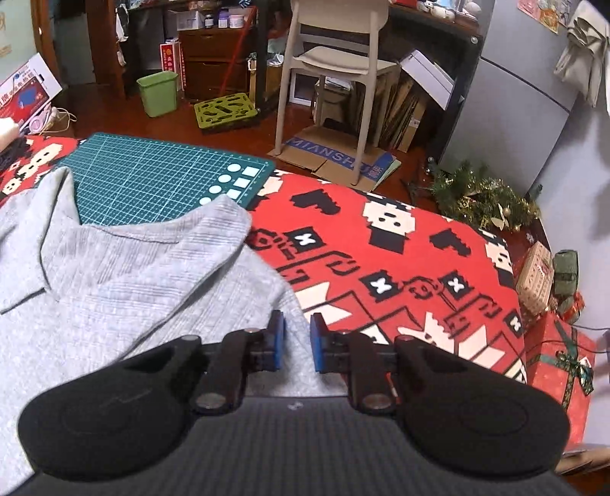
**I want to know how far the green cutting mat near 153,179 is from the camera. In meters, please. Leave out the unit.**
0.26

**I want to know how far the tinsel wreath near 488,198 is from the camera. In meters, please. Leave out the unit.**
0.97

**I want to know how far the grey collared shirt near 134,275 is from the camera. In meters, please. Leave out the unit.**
0.17

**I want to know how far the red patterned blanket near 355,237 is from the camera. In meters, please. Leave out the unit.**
0.23

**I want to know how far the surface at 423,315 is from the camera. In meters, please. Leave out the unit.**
0.18

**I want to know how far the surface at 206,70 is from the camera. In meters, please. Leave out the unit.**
1.39

